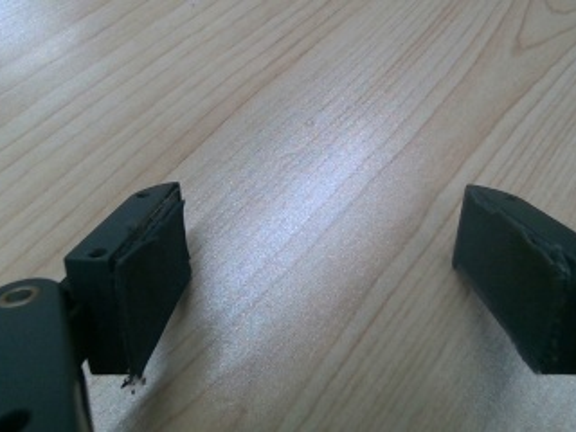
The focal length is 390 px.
Q1. How much farther from the viewer is the spot at (x=80, y=80) than the spot at (x=449, y=249)? No need to be exact.
A1. 1 in.

Q2. I'd like to know which is nearer the camera: the spot at (x=528, y=348) or the spot at (x=339, y=335).
A. the spot at (x=339, y=335) B. the spot at (x=528, y=348)
A2. B

Q3. Give me the range from the camera to the spot at (x=468, y=224). No need to be exact.
A3. 3 in.

Q4. Work out how far the spot at (x=360, y=366) is from the camera's viewpoint.
A. 6 in B. 4 in
A4. B

